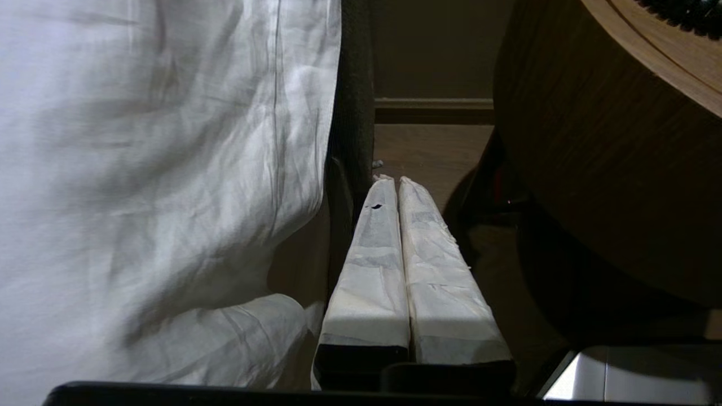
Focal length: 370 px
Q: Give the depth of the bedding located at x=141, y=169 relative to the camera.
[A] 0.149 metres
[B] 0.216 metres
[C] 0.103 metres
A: [A]
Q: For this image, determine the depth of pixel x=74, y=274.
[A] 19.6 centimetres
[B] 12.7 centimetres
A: [B]
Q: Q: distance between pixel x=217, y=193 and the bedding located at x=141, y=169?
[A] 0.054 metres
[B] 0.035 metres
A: [B]
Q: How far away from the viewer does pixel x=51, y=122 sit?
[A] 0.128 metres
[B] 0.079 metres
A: [A]
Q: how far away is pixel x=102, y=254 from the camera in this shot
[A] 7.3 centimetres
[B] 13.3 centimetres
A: [B]
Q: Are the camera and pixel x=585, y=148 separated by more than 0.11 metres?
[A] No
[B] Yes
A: [B]
